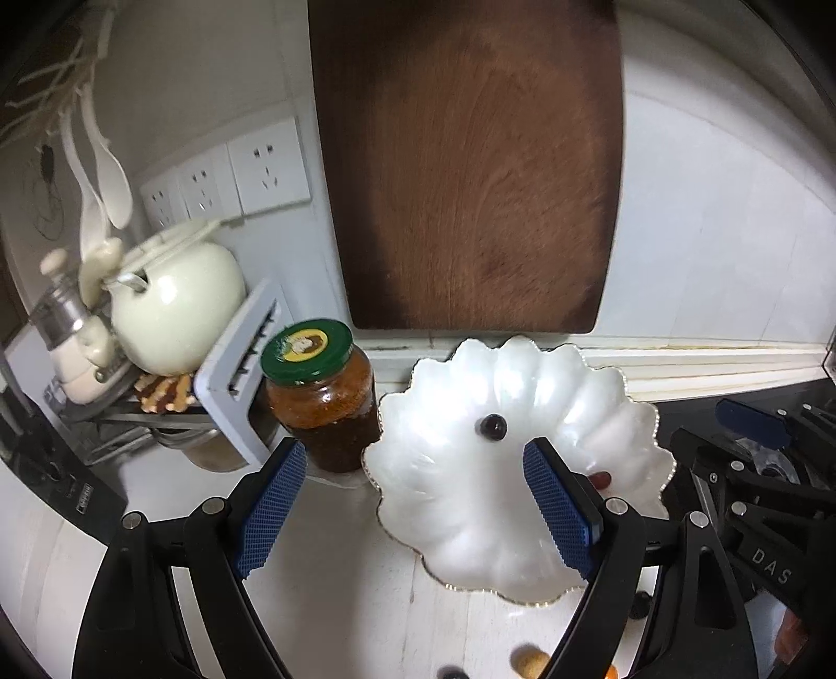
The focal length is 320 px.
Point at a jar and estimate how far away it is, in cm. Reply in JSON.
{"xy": [320, 380], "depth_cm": 24.4}
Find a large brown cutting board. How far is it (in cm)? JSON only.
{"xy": [471, 123], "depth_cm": 20.7}
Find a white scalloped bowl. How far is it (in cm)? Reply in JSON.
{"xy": [457, 501], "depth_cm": 28.1}
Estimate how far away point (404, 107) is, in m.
0.204
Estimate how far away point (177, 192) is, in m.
0.272
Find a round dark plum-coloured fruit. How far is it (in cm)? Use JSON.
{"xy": [491, 428], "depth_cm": 31.9}
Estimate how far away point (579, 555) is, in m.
0.064
